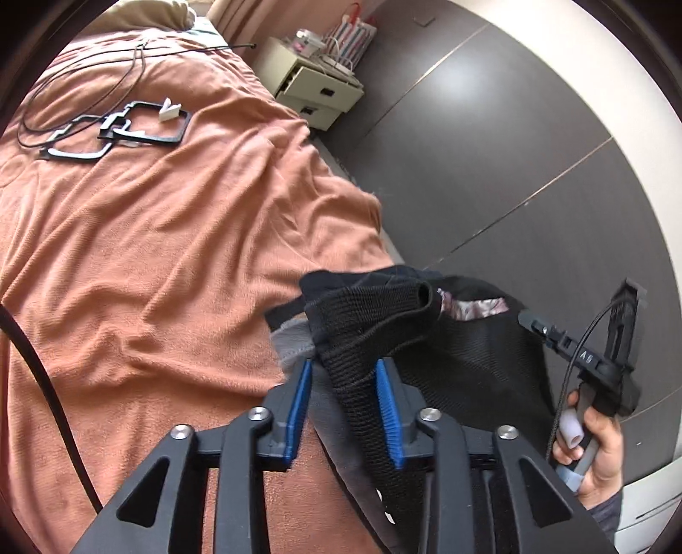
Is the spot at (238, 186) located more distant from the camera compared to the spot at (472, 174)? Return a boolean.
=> false
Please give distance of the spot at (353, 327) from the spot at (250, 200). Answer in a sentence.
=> The vector from the spot at (353, 327) to the spot at (250, 200) has a length of 176mm.
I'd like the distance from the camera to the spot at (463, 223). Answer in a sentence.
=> From the viewpoint of this photo, the spot at (463, 223) is 980mm away.
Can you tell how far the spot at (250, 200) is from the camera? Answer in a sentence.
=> The camera is separated from the spot at (250, 200) by 236mm.
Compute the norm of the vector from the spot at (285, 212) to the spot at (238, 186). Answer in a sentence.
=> The spot at (238, 186) lies at a distance from the spot at (285, 212) of about 57mm.
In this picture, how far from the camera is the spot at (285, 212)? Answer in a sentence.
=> In this image, the depth of the spot at (285, 212) is roughly 261mm.
